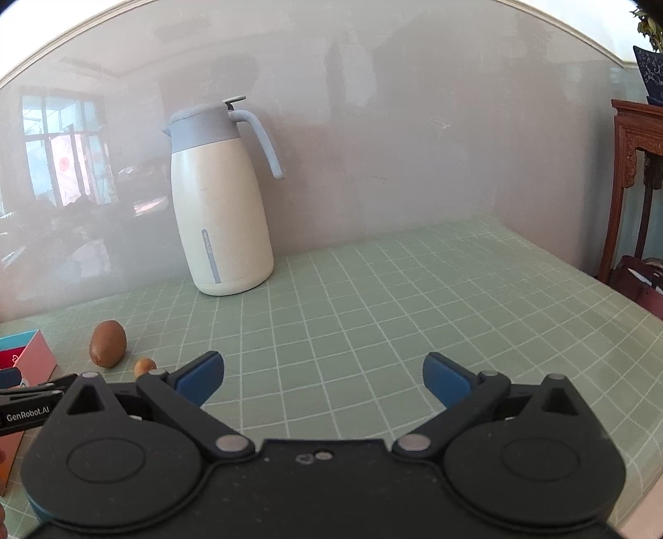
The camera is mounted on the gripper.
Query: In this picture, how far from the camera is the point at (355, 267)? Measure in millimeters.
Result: 441 mm, roughly.
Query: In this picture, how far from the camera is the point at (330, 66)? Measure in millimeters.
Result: 413 mm, roughly.
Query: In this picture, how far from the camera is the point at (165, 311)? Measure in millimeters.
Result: 391 mm, roughly.
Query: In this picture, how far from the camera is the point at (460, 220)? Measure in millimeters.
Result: 568 mm, roughly.
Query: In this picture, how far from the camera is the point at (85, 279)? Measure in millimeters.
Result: 468 mm, roughly.
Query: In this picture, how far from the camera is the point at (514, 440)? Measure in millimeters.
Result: 51 mm, roughly.
